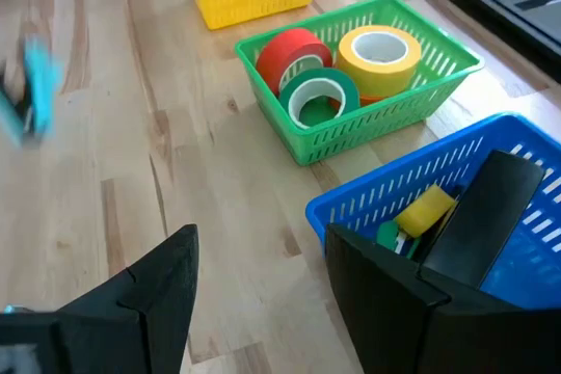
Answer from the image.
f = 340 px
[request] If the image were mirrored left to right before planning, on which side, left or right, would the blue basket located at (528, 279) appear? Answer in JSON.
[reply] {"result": "left"}
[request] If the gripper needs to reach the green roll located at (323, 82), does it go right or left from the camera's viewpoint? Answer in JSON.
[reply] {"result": "right"}
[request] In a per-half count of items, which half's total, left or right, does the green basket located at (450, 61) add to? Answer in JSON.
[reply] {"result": "right"}
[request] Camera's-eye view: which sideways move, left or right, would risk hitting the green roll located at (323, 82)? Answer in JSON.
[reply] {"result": "right"}
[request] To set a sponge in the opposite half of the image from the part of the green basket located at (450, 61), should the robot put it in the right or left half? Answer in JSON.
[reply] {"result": "left"}
